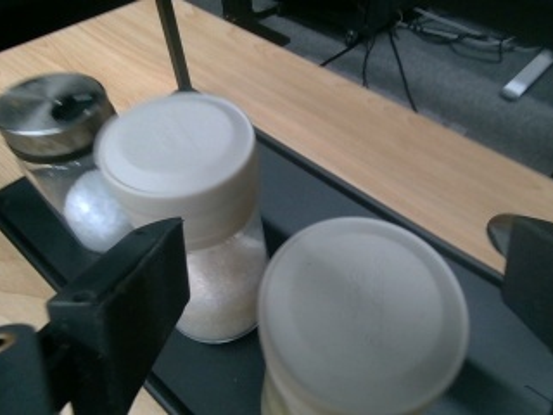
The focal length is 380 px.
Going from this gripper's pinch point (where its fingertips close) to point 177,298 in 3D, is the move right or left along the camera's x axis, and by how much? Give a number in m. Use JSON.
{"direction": "left", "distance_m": 0.041}

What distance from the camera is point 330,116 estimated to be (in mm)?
373

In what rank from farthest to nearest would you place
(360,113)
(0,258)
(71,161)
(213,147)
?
1. (360,113)
2. (0,258)
3. (71,161)
4. (213,147)

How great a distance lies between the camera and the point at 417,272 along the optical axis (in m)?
0.101

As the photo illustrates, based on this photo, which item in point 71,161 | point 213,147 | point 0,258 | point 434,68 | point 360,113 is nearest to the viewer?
point 213,147

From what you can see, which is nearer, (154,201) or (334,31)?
(154,201)

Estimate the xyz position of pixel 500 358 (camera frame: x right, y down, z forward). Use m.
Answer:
(0.134, 0.090, 0.212)

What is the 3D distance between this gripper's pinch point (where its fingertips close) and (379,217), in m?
0.181

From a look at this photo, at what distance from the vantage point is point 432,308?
94 mm

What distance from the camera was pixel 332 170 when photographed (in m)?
0.326

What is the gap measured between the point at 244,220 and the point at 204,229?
0.019 metres

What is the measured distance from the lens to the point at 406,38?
1.771 meters

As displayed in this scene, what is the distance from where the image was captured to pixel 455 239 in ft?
0.914

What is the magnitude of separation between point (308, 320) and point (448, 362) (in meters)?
0.035

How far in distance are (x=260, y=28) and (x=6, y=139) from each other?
181.6 cm

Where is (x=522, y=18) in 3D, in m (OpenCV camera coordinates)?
(0.099, -0.077, 0.143)

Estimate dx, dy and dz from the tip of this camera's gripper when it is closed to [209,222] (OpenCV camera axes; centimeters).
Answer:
(-4.2, -0.1, 2.5)

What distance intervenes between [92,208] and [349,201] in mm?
176

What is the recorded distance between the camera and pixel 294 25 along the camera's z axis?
1849 mm

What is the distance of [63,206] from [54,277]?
2.12 inches

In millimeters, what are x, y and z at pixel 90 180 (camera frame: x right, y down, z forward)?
(-102, -15, 216)

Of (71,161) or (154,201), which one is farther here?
(71,161)

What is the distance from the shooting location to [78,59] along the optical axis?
0.435 meters

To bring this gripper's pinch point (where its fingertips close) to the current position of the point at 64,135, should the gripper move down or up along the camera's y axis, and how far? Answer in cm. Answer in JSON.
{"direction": "up", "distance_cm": 4.2}

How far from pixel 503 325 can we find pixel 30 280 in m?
0.311

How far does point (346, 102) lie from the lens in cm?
38.6

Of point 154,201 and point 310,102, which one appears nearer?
point 154,201
